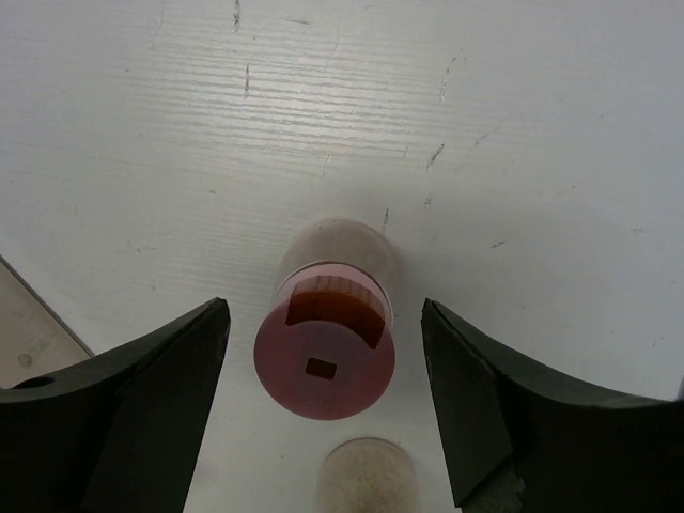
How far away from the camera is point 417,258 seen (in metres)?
0.236

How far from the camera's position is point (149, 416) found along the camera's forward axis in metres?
0.091

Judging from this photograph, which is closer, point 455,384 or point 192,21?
point 455,384

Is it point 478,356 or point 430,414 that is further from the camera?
point 430,414

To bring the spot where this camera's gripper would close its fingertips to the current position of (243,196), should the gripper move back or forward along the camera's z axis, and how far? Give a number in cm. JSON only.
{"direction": "forward", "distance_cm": 8.2}

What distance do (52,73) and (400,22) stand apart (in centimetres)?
18.4

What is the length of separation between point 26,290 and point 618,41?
1.162 ft

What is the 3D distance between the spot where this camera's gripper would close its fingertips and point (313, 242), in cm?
8.4

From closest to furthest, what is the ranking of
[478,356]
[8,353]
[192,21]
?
[478,356]
[192,21]
[8,353]

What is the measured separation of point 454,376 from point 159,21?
0.727 ft

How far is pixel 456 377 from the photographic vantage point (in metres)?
0.108

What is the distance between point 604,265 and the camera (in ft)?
0.763

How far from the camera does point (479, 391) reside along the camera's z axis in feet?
0.297

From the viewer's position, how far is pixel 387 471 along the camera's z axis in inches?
9.47

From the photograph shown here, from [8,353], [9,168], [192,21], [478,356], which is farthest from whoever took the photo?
[8,353]

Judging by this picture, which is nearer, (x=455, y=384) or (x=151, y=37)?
(x=455, y=384)

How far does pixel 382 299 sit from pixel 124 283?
17.4cm

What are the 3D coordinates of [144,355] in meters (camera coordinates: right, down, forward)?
(-0.044, 0.020, 0.092)

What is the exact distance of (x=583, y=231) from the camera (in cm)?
22.9

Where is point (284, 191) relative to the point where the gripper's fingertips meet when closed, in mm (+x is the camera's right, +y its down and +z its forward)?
(-25, -55, 80)

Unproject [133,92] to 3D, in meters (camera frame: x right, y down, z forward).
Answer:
(-0.111, -0.091, 0.221)

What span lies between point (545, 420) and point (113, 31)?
25.6 cm

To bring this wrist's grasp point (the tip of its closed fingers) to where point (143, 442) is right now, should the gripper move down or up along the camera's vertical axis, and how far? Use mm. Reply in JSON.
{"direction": "down", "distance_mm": 22}

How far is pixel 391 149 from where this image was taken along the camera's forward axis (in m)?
0.222

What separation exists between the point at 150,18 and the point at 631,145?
0.258 meters

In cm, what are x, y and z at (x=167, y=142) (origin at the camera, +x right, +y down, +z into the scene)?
(-9.5, -6.5, 22.6)

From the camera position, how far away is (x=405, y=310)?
243mm
